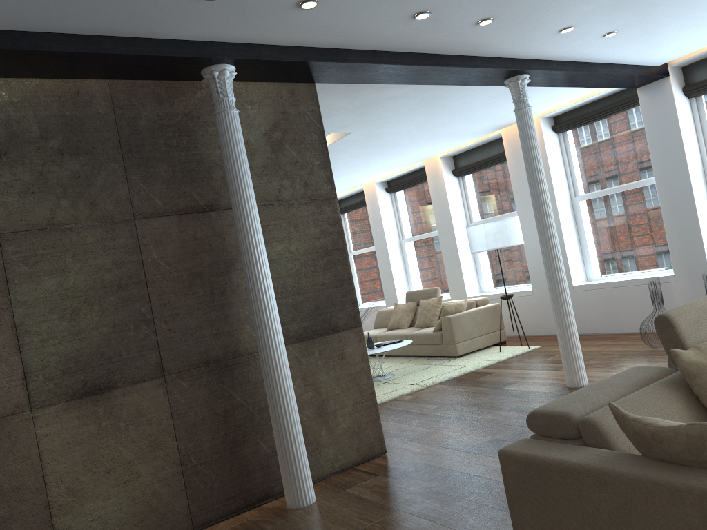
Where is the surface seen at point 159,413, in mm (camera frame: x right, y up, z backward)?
(-1206, -919, -3799)

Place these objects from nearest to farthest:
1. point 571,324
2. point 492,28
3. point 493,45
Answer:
1. point 492,28
2. point 493,45
3. point 571,324

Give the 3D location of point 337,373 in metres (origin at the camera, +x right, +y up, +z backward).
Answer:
(-0.12, -0.81, -4.53)

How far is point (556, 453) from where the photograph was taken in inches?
91.5

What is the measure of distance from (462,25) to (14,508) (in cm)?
415

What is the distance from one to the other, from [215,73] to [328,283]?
65.6 inches

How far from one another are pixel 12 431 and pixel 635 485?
10.2 feet

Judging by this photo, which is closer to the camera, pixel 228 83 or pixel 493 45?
pixel 228 83

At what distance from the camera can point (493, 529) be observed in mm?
3098

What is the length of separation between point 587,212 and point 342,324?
5.05 metres

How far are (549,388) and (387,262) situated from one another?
6108 mm

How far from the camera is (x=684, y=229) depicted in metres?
6.94

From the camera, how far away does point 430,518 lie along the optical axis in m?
3.38

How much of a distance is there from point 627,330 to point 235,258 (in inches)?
220

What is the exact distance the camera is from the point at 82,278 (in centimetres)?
365

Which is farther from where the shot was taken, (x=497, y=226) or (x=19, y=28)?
(x=497, y=226)

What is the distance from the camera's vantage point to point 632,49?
230 inches

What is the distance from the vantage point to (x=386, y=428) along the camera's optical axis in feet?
17.8

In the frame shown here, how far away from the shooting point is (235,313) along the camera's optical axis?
4.15 metres

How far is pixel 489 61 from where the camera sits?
5203 millimetres

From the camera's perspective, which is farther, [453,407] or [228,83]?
[453,407]

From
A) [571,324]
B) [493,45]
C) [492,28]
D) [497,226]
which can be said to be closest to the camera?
[492,28]

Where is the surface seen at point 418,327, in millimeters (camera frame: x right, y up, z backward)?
(997, -955, -9360)
